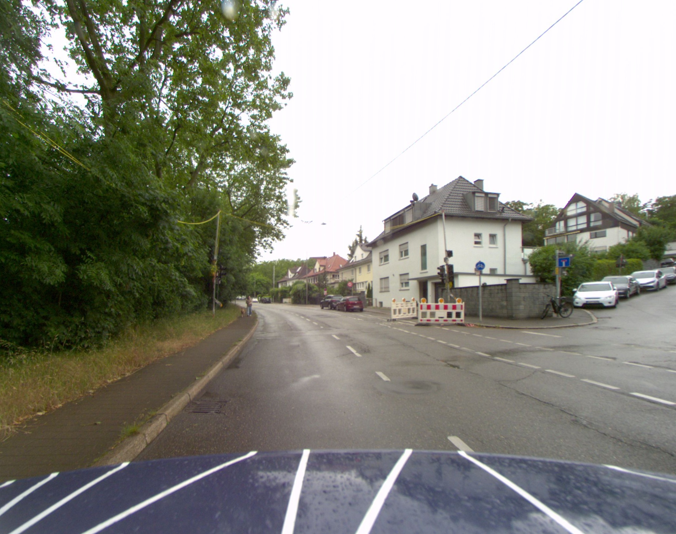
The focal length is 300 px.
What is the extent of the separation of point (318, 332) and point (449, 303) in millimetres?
8064

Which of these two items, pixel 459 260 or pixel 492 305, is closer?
pixel 492 305

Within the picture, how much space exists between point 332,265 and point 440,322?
197 ft

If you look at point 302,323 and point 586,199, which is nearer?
point 302,323

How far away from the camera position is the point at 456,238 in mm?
25620

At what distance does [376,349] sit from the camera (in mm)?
9075

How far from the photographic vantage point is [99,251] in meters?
5.47

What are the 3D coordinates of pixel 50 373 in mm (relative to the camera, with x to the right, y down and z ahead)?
(-3925, 1441, 3605)

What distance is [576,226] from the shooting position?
5737 centimetres

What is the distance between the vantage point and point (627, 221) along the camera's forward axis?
56555 mm

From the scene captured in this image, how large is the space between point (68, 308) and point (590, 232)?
225 feet

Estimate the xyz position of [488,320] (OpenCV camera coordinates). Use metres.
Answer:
(7.46, 2.77, 15.90)

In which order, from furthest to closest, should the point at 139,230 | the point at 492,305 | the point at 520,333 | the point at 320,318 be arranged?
the point at 320,318, the point at 492,305, the point at 520,333, the point at 139,230

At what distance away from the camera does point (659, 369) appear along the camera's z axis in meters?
6.54

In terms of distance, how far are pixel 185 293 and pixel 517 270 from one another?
87.3 feet

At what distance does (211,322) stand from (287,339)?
450cm

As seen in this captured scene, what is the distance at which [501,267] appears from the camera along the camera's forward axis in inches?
1048

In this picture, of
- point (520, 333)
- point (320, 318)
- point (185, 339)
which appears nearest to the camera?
point (185, 339)

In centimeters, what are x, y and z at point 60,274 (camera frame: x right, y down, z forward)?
(-462, 12, 457)

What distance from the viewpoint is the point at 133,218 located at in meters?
5.01

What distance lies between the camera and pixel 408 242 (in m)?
29.7

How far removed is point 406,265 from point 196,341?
76.4ft

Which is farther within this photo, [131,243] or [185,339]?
[185,339]
